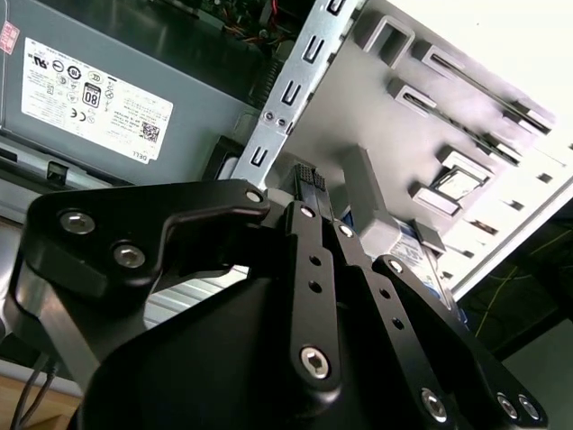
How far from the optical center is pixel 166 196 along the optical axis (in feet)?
0.308

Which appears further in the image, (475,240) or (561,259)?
(561,259)

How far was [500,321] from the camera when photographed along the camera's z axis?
65.55 inches

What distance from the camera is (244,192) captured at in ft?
0.372

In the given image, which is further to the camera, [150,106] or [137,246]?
[150,106]

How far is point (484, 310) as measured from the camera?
1.627 m

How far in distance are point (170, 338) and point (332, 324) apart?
3.3cm

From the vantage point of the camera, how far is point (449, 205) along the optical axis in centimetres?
38.7

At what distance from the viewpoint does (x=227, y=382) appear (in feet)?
0.203

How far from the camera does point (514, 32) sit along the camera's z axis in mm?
307

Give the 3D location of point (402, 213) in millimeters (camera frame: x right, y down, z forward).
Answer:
(132, -2, 405)

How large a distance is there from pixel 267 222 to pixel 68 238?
0.060 meters

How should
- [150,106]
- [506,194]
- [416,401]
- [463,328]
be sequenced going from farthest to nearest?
1. [506,194]
2. [150,106]
3. [463,328]
4. [416,401]

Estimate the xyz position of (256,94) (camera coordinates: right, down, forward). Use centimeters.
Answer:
(-1.8, -7.2, 21.1)

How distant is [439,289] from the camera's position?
32.5cm

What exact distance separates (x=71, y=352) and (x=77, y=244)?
0.020 metres

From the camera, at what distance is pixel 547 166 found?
37.6cm

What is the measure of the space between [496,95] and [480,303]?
153.1 centimetres

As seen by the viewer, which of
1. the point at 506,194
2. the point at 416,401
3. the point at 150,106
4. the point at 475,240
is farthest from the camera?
the point at 475,240

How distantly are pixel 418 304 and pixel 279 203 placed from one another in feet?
0.193

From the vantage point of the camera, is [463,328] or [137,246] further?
[463,328]

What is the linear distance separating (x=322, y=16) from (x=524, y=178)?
1.114ft

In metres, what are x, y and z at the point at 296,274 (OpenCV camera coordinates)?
(0.003, 0.014, 0.086)
